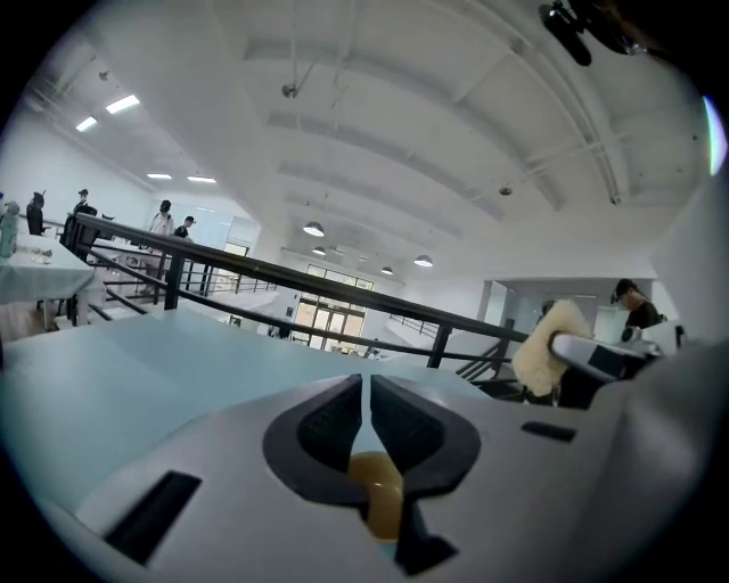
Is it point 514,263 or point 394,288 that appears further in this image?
point 394,288

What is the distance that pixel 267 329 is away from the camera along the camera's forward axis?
7438 mm

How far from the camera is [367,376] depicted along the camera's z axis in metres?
0.549

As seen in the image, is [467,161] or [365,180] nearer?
[467,161]

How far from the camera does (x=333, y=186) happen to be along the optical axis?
4152mm

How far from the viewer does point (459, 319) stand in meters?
0.920

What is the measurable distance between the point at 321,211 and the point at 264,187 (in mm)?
2086

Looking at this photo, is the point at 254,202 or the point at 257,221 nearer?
the point at 254,202

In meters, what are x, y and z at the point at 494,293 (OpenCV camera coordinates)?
(4.319, 0.060, 4.884)

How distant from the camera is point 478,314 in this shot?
13.785 feet

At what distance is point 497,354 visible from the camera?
3.021 meters

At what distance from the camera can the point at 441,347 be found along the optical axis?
0.913m

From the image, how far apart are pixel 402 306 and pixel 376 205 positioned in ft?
15.562

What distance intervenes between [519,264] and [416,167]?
10.346 ft

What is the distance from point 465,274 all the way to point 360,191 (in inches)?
154.37

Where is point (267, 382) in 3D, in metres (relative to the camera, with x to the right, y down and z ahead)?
(-0.235, 0.221, 0.360)

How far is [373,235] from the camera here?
21.324 feet

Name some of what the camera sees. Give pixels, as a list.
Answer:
- bowl [376,495]
